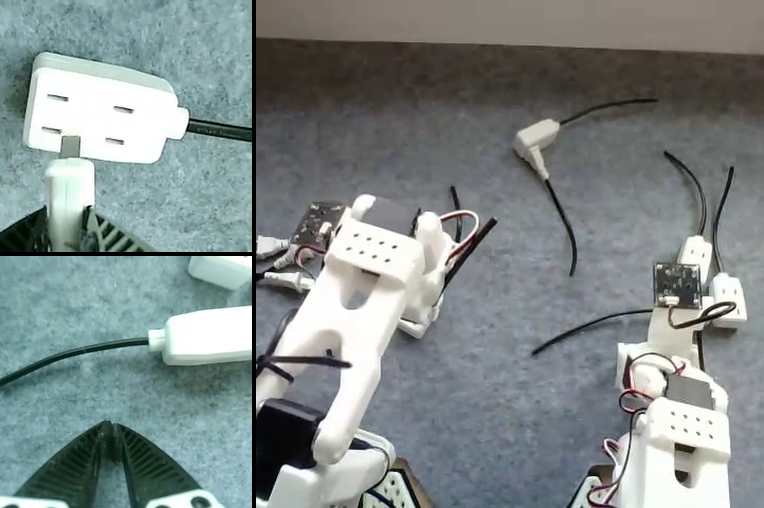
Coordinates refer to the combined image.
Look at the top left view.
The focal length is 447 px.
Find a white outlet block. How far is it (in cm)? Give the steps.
Position in the image: (96, 120)
Edges: (28, 97), (186, 128)
Size in the image = √((186 - 28)² + (128 - 97)²) = 161 px
Physical size ≈ 5.7 cm
Distance from the camera = focal length · physical size / size in the image = 447 · 5.7 / 161 = 15.8 cm
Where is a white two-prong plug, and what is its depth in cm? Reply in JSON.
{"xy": [67, 196], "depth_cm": 12.9}
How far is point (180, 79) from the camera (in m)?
0.163
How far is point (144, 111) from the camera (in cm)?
14.8
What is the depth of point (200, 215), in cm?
19.1
